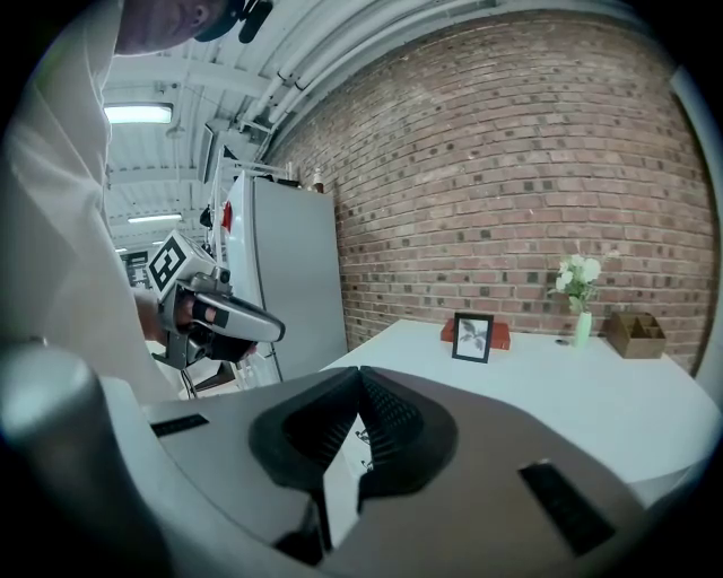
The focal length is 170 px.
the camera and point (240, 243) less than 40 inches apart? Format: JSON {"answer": true}
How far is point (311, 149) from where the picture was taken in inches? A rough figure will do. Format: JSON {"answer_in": 46}
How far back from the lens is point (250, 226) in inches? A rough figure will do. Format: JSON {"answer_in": 25}
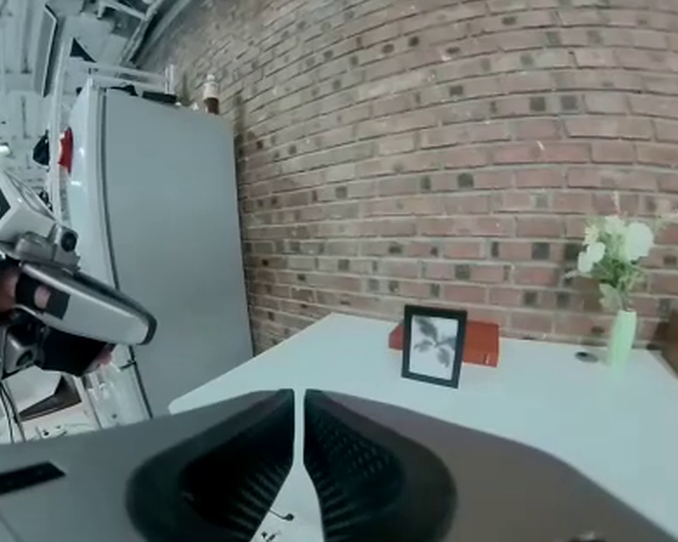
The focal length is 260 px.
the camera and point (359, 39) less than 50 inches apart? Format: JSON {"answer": true}
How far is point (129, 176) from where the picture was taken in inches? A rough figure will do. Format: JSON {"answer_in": 24}
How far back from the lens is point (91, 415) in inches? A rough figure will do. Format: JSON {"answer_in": 30}
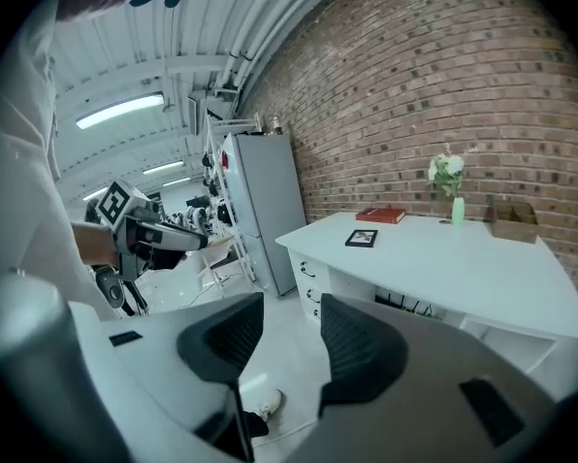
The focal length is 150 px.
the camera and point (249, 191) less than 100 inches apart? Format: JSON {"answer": true}
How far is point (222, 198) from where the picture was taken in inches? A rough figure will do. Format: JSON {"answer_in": 77}
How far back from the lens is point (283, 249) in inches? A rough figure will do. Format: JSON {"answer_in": 53}
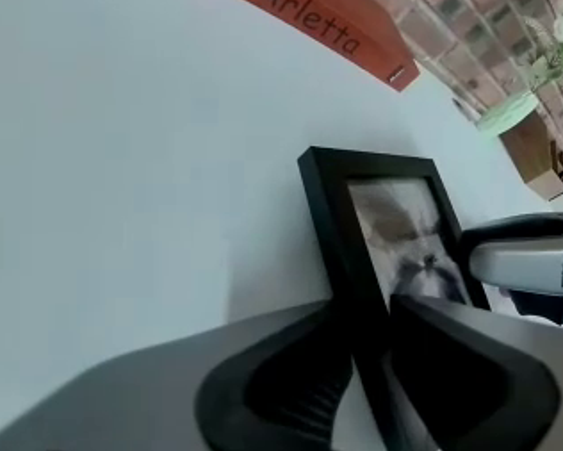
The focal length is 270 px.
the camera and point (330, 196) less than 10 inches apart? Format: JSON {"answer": true}
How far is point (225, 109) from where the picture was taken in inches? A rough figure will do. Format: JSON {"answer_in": 6}
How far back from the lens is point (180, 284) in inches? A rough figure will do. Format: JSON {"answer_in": 4}
